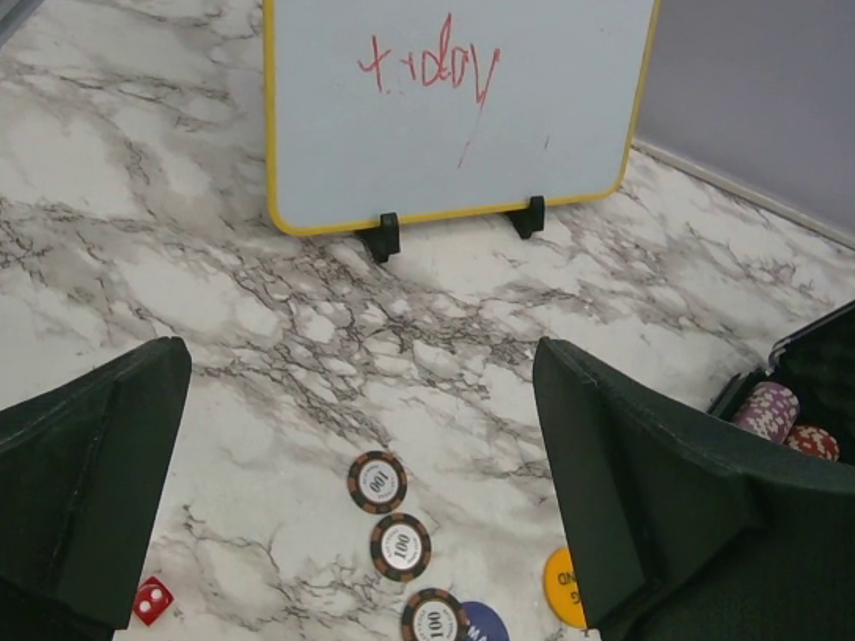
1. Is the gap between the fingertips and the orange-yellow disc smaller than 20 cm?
no
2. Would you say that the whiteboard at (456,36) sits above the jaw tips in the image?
Yes.
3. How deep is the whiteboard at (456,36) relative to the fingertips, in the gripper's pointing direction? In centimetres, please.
The whiteboard: 33.9 cm.
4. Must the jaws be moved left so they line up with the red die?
yes
